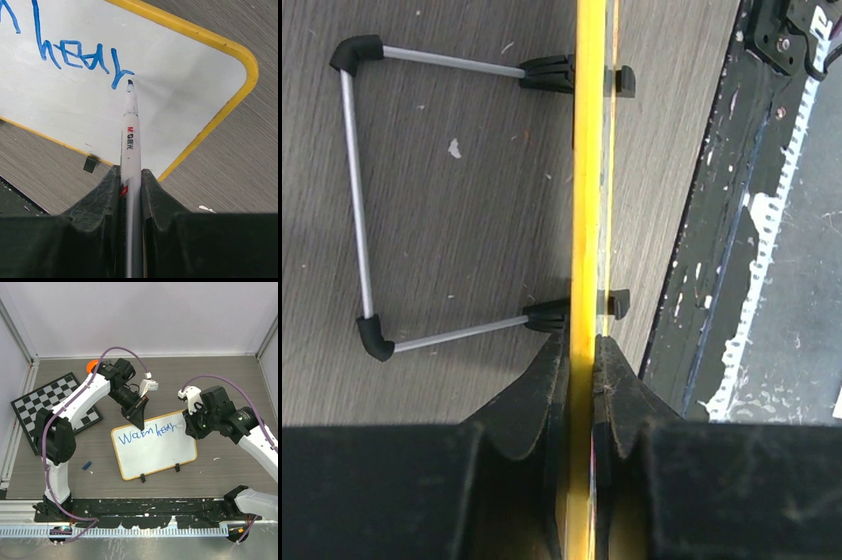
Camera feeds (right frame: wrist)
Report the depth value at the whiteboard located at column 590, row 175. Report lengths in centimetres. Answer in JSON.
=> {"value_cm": 10.8}
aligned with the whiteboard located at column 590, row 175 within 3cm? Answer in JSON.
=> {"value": false}
